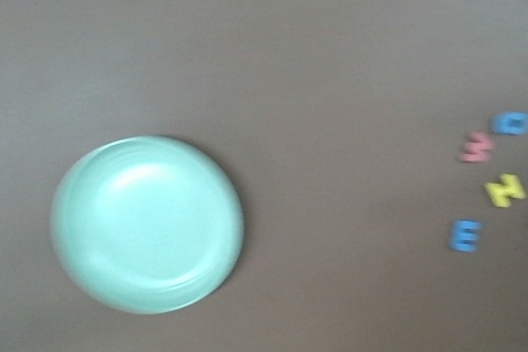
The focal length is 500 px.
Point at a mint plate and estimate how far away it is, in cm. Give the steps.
Location: (145, 224)
Endpoints: (147, 136), (147, 314)
Size in pixels = 314 − 136 = 178 px
Physical size ≈ 20.1 cm
Depth = focal length × physical size / size in pixels = 500 × 20.1 / 178 = 56.5 cm
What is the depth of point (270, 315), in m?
0.604
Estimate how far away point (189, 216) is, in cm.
56.9
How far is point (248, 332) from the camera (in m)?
0.607
